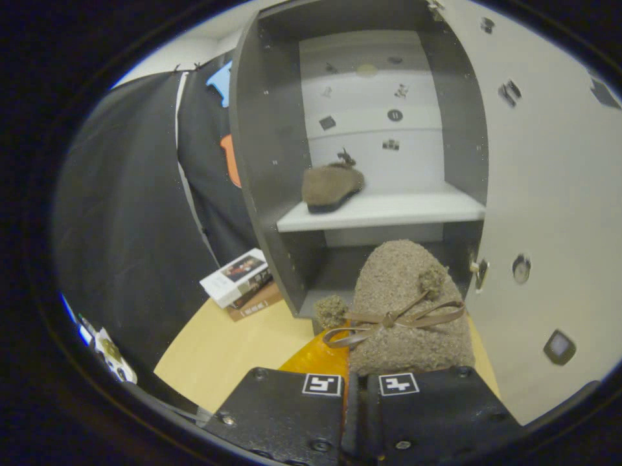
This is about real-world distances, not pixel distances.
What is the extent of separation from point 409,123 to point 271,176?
5.97 inches

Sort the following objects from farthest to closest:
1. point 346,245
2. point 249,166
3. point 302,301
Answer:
point 346,245 → point 302,301 → point 249,166

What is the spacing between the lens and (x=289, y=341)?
0.638ft

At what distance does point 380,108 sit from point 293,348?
29.6cm

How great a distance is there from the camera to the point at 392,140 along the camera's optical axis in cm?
19.1

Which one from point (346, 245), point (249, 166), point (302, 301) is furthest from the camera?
point (346, 245)

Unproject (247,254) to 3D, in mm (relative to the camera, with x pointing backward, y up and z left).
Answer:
(-296, -34, 92)

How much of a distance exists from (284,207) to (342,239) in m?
0.11

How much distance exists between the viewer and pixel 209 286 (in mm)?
244

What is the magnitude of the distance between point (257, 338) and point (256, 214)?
0.526 ft

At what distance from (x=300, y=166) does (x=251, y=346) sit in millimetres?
223

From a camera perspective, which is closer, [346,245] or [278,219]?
[278,219]

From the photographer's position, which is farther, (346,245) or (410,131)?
(346,245)

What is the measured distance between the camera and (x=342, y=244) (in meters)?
0.26

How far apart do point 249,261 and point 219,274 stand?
48mm

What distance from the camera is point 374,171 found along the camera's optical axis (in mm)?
213

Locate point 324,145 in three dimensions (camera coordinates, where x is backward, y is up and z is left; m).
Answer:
(-0.216, 0.110, -0.011)

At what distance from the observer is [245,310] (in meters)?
0.24

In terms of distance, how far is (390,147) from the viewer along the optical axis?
0.20 metres

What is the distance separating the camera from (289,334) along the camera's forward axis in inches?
8.05

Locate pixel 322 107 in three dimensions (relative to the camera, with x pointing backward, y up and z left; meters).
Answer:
(-0.194, 0.156, -0.004)

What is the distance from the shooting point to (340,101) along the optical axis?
0.18 meters

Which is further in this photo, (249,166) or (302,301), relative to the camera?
(302,301)
